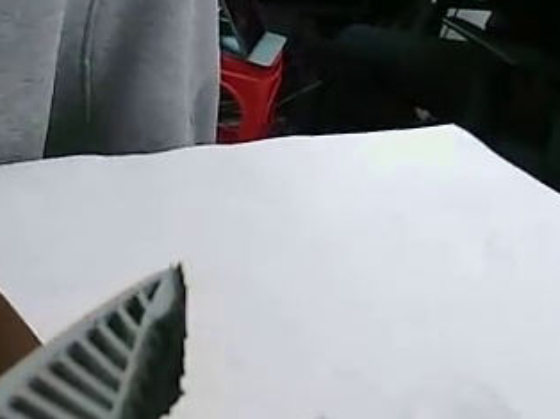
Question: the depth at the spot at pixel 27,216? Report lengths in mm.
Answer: The camera is separated from the spot at pixel 27,216 by 476 millimetres.

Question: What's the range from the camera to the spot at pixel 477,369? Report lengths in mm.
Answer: The spot at pixel 477,369 appears at a camera distance of 472 millimetres.

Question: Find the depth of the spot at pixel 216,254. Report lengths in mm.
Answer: The distance between the lens and the spot at pixel 216,254 is 496 millimetres.

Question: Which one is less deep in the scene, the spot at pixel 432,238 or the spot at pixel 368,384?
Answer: Looking at the spot at pixel 432,238 and the spot at pixel 368,384, what sits nearer the lens is the spot at pixel 368,384.

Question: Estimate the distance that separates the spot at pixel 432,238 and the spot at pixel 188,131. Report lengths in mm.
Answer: The distance separating the spot at pixel 432,238 and the spot at pixel 188,131 is roughly 221 millimetres.

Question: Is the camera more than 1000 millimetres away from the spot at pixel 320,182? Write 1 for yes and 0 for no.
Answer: 0

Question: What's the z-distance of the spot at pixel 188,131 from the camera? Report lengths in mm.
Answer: From where the picture was taken, the spot at pixel 188,131 is about 675 millimetres away.

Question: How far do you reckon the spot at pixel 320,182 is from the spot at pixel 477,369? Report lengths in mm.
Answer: The Euclidean distance from the spot at pixel 320,182 to the spot at pixel 477,369 measures 204 millimetres.

